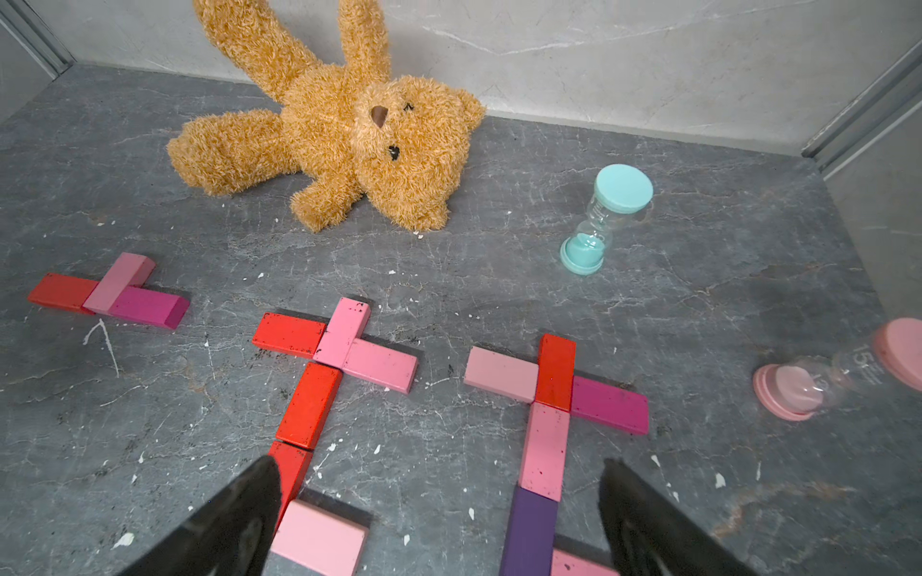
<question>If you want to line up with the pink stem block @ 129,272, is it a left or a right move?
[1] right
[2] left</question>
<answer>2</answer>
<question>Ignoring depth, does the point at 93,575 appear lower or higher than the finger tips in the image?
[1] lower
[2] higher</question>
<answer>1</answer>
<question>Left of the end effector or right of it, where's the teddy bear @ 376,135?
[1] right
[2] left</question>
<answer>2</answer>
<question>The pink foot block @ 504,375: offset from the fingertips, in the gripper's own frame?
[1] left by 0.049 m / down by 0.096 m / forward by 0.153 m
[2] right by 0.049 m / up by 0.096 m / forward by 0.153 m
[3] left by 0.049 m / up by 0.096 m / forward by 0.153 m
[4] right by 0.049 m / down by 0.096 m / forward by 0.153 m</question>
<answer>4</answer>
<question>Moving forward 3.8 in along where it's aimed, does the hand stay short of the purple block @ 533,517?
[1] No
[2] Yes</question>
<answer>1</answer>
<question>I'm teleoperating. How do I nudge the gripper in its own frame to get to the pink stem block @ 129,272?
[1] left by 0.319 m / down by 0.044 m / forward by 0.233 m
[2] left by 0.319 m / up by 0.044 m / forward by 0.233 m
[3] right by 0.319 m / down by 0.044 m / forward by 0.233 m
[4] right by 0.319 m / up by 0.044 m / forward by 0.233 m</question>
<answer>1</answer>
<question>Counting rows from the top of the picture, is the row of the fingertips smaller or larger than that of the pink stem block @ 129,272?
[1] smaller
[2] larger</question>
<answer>2</answer>
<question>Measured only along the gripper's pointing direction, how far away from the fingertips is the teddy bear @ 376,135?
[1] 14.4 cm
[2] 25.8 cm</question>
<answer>2</answer>
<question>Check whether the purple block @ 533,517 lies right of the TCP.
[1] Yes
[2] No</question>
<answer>1</answer>
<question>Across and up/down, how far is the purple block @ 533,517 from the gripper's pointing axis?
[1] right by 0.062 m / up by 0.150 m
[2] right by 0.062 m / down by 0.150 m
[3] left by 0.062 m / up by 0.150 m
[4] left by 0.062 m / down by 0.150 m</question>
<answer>2</answer>
